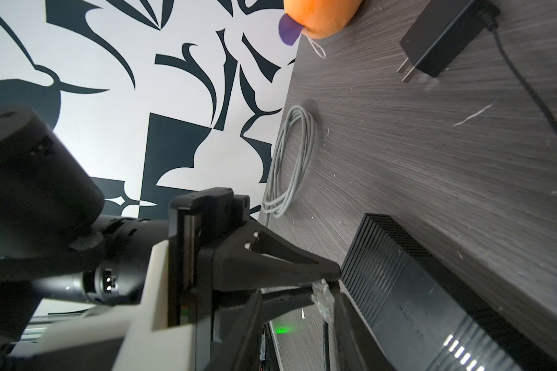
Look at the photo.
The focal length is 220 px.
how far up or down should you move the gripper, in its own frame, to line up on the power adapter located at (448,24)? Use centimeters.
up: 10.8 cm
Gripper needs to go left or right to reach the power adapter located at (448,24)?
right
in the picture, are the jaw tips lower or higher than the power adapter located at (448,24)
lower
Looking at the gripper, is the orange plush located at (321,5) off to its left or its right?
right
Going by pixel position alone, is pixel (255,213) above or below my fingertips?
above
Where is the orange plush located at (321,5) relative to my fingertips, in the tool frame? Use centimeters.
right: 3.0 cm; up: 14.0 cm; forward: 24.1 cm
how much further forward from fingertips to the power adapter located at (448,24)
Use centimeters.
~11.0 cm
